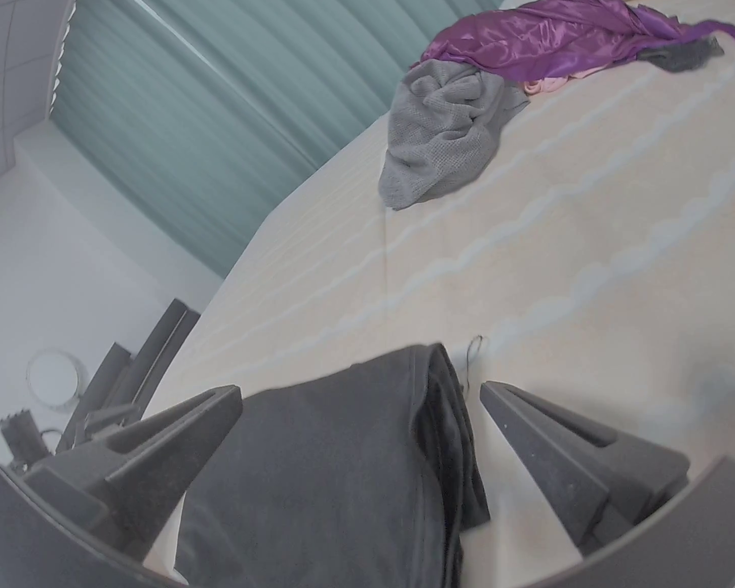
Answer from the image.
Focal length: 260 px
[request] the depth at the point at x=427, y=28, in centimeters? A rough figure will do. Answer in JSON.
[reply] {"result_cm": 89}
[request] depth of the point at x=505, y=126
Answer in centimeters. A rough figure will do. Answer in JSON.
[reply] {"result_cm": 26}
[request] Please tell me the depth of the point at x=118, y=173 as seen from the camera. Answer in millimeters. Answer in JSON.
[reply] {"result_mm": 1600}
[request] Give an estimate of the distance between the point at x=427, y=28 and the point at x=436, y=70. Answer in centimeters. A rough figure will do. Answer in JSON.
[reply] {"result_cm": 124}
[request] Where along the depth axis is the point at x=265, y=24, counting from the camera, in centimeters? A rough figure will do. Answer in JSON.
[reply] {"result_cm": 88}
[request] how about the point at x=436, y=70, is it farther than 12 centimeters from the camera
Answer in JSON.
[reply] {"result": true}
